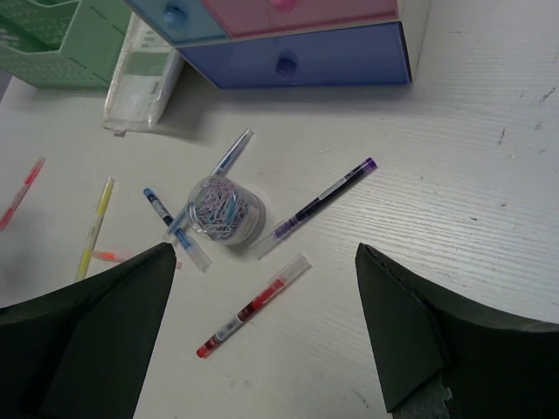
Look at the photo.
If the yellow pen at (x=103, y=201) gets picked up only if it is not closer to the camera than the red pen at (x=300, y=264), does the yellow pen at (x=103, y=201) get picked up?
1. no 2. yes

2. yes

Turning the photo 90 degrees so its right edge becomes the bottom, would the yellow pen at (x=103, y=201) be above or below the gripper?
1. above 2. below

1. above

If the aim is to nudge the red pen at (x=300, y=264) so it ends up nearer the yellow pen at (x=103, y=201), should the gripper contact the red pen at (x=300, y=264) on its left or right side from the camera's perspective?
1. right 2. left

1. right

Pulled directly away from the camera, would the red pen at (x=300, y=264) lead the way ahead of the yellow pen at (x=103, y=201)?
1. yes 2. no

2. no

